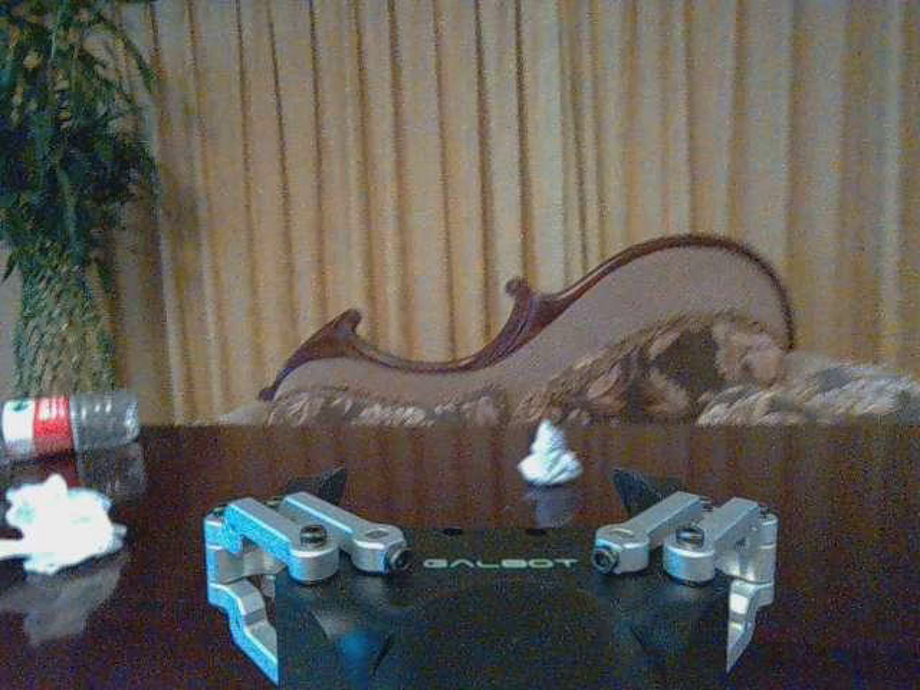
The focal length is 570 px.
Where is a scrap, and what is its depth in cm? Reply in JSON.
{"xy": [549, 454], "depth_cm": 44.1}
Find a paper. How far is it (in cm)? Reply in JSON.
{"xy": [56, 519], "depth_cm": 34.9}
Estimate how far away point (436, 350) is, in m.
2.389
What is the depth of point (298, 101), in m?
2.368
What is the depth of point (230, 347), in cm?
255.5
